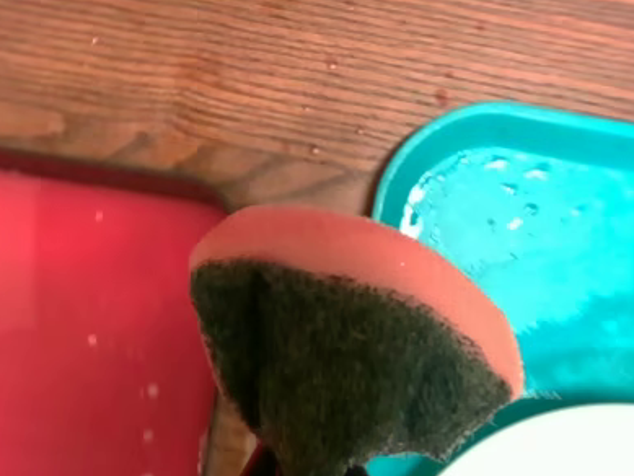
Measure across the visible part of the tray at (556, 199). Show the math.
Actual size ~ 12.4 cm
Edge pixels: (548, 410), (562, 113)
Size in the image = sqrt((562 - 548)**2 + (410 - 113)**2) = 297 px
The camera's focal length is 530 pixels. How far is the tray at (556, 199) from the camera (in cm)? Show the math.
Distance = focal length * actual size / size in the image = 530 * 12.4 / 297 = 22.1 cm
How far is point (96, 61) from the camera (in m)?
0.24
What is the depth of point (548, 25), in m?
0.22
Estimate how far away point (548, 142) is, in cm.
21.8
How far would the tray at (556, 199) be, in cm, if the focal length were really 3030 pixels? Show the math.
Distance = focal length * actual size / size in the image = 3030 * 12.4 / 297 = 126.5 cm
